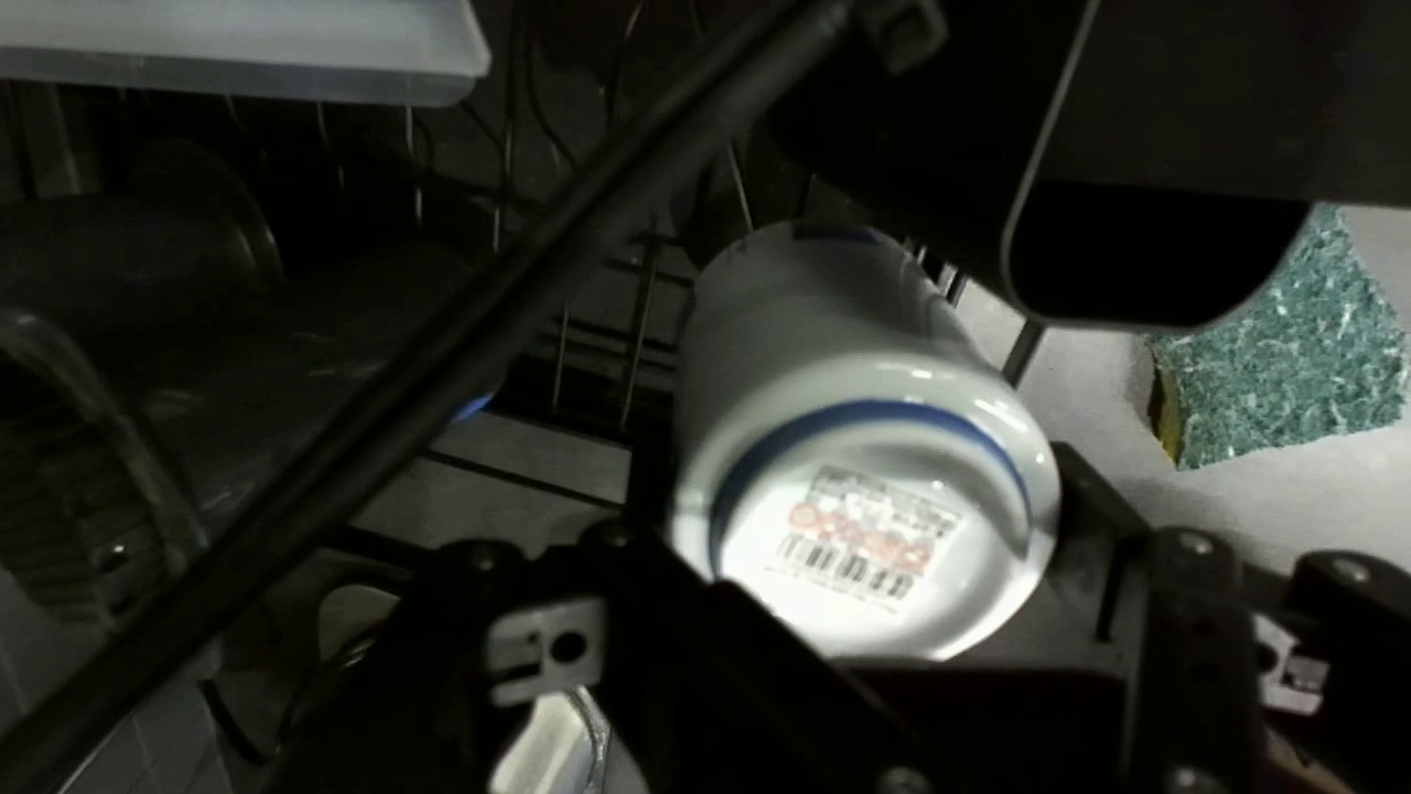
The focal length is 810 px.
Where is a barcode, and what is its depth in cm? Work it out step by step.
Location: (844, 569)
Edges: (781, 547), (909, 592)
Size in pixels = sqrt((909 - 781)^2 + (592 - 547)^2) = 136 px
Real size: about 2.6 cm
Depth = focal length * real size / size in pixels = 810 * 2.6 / 136 = 15.5 cm
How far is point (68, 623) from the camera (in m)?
0.195
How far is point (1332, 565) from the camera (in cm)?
11.4
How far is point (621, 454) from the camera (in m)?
0.351
